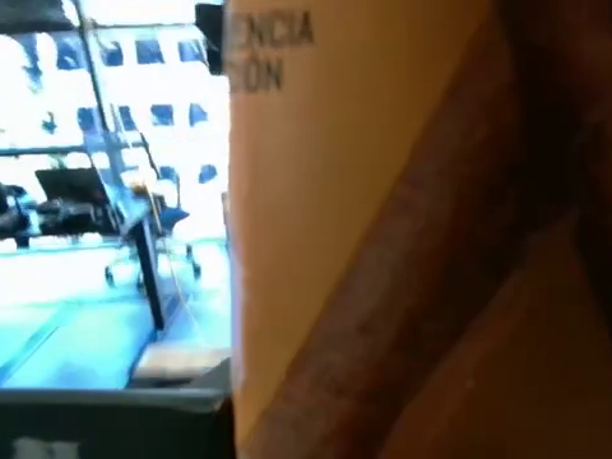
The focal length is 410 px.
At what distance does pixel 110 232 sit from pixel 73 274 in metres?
1.85

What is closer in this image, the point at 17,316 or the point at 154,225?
the point at 154,225

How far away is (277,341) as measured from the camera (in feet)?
0.18

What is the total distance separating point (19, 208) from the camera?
214.1 centimetres

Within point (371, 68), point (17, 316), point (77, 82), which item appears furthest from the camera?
point (77, 82)

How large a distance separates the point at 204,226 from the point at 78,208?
1709 mm

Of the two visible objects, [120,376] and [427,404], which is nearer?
[427,404]

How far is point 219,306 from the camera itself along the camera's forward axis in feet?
8.86

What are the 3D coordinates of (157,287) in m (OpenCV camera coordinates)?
(-0.870, 0.341, 2.461)

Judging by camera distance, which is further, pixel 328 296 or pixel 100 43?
pixel 100 43

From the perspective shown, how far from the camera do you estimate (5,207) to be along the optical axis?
217.9 centimetres

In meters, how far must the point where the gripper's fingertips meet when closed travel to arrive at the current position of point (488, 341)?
0.06

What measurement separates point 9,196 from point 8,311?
1187mm

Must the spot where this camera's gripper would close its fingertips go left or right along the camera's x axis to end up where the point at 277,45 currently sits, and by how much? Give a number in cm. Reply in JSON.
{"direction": "left", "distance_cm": 1.9}

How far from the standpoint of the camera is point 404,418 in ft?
0.18

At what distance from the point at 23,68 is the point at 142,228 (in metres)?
2.06

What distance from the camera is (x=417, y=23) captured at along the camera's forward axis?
52 millimetres

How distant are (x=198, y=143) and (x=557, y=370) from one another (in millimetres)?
3656

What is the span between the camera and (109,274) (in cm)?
327.8

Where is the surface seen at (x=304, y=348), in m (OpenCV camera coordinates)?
(0.000, 0.015, 0.054)

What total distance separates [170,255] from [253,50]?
352.2 cm

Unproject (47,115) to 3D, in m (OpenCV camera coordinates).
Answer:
(-2.080, -0.921, 3.418)

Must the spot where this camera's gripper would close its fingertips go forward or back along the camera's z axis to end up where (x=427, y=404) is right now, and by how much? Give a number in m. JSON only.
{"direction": "back", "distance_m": 0.054}

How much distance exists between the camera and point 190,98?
3392mm

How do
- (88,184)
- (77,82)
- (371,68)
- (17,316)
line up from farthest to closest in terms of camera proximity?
(77,82)
(17,316)
(88,184)
(371,68)

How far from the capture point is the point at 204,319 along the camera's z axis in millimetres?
2570

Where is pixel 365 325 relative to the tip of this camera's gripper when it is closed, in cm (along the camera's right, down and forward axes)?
(-0.8, -0.8, -5.5)
